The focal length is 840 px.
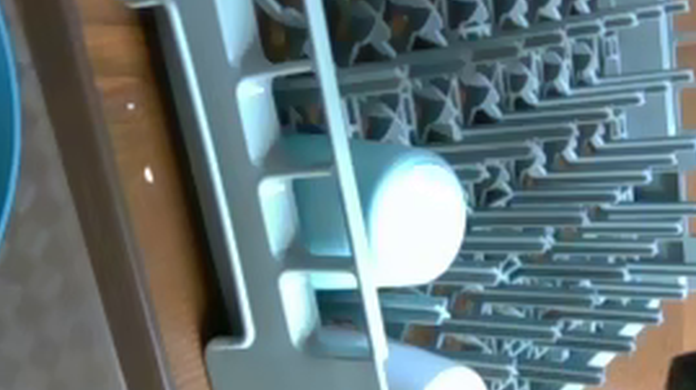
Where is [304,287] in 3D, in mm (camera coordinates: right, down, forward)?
(-18, 40, 354)

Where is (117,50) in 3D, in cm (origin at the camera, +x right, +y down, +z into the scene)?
(-9.4, -5.8, 36.4)

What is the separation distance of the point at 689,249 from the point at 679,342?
22.3 cm

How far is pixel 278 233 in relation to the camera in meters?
0.348

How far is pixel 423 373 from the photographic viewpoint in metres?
0.368

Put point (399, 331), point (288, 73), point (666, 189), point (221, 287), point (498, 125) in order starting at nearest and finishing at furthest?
1. point (288, 73)
2. point (221, 287)
3. point (399, 331)
4. point (498, 125)
5. point (666, 189)

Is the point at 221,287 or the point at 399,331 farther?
the point at 399,331

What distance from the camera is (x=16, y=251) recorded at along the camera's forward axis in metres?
0.324

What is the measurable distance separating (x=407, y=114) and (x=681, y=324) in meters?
0.558

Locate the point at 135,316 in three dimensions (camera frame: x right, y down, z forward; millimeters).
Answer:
(-89, 52, 356)

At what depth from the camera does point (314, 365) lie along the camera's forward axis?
352mm

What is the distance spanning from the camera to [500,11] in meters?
0.574

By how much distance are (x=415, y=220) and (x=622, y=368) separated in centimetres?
50.9

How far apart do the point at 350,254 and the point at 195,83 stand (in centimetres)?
9.3

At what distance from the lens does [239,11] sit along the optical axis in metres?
0.335

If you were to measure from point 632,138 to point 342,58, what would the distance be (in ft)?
1.203

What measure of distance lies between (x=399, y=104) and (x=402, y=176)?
0.468 feet

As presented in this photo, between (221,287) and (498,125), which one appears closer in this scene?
(221,287)

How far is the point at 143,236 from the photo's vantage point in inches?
14.52

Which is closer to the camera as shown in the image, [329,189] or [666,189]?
[329,189]

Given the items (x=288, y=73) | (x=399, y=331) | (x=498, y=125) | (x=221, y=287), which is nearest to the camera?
(x=288, y=73)

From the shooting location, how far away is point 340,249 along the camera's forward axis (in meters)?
0.335

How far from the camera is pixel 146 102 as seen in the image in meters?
0.373
